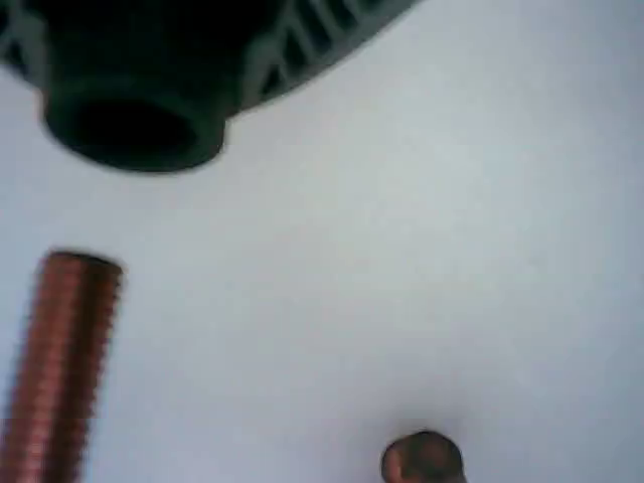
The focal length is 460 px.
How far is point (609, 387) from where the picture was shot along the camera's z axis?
0.207m

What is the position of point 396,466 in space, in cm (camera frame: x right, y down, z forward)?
(3.1, 9.0, 17.8)

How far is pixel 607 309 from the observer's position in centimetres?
20.7

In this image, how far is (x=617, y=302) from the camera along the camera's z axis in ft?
0.678

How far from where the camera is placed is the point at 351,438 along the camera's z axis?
0.191m

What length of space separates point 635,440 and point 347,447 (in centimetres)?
12.6

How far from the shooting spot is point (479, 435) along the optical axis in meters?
0.194

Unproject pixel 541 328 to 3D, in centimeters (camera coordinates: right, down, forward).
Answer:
(10.4, 4.3, 21.1)

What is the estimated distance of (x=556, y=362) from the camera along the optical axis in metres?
0.209

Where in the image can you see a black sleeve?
[132,113]

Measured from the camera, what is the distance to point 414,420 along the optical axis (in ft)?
0.644

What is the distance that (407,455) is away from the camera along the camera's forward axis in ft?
0.593
